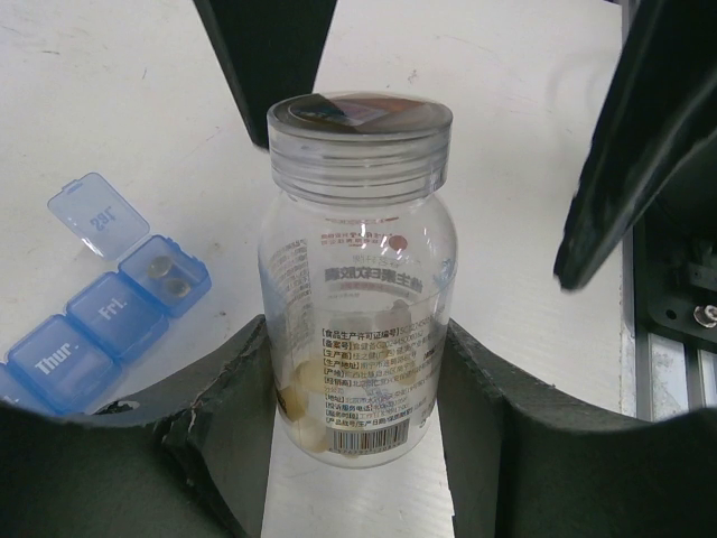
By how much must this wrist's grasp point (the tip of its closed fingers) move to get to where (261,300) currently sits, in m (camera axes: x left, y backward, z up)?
(0.052, -0.086, 0.003)

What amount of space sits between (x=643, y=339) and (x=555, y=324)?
0.054 m

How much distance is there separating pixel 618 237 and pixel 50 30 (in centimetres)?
40.6

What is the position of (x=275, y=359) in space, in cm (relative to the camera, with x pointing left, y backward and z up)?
(2.3, -11.9, -2.3)

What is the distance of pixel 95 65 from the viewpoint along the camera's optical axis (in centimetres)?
30.8

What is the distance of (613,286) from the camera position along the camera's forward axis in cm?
26.6

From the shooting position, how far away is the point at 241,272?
0.242m

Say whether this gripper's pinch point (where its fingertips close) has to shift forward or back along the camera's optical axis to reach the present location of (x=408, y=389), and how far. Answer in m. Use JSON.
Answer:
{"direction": "back", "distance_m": 0.038}

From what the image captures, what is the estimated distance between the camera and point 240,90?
0.372 feet

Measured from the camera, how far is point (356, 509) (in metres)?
0.192

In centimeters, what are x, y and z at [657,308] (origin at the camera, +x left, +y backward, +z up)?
(-17.4, -25.4, -2.1)

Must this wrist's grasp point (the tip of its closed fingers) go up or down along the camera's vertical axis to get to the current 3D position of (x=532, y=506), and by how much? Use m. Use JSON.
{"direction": "down", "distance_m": 0.016}

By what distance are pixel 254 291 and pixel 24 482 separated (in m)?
0.198

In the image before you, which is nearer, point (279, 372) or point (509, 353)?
point (279, 372)

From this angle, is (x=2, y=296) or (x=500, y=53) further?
(x=500, y=53)

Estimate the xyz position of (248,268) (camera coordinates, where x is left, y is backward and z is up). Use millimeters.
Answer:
(61, -243, 3)

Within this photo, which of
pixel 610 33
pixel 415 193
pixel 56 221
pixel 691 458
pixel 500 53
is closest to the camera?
pixel 691 458

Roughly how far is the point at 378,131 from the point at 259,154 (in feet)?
0.729

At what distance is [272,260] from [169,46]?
307mm

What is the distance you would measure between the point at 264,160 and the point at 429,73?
15.8 cm

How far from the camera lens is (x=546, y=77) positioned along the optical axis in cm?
36.1

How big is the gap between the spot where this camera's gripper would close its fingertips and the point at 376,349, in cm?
4.9

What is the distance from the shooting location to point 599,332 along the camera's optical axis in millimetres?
249

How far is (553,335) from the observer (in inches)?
9.63

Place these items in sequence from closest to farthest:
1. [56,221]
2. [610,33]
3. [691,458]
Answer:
[691,458]
[56,221]
[610,33]

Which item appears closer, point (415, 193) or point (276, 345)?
point (415, 193)

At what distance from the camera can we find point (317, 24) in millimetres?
121
